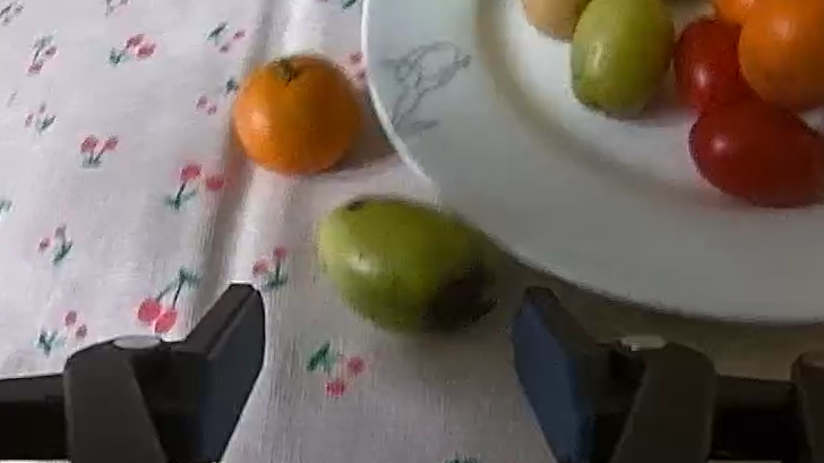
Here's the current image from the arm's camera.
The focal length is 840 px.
Work out the camera-relative left/right, up/down and forward/back move that takes the small round orange citrus at pixel (295,113) to the spot where the round white ceramic plate at pixel (489,70) is. (Unit: millimetres) Use signs: + is right and down and forward.
[48, -11, 9]
Does the small round orange citrus measure more than 67 mm in width? Return a boolean.
False
